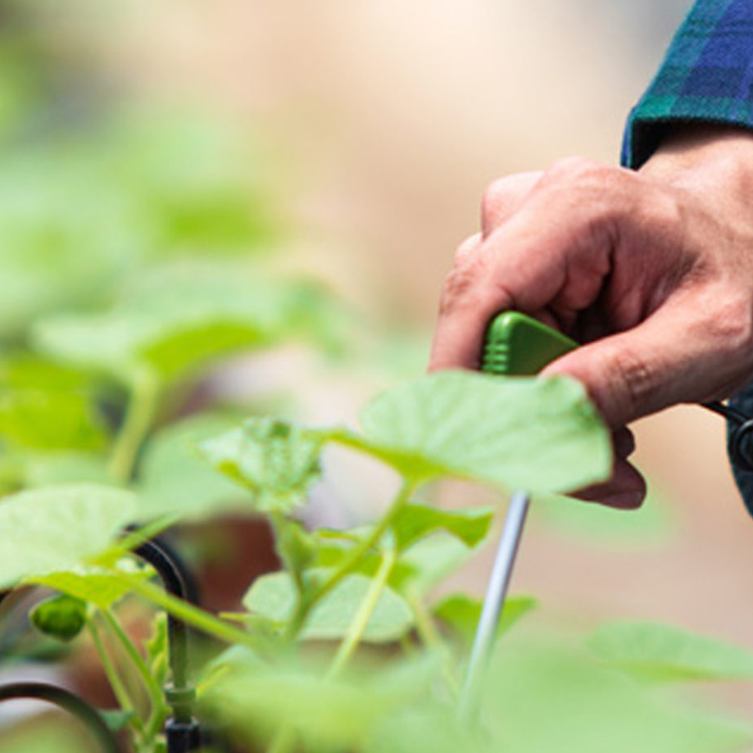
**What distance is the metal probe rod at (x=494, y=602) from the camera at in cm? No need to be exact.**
Its depth is about 79 centimeters.

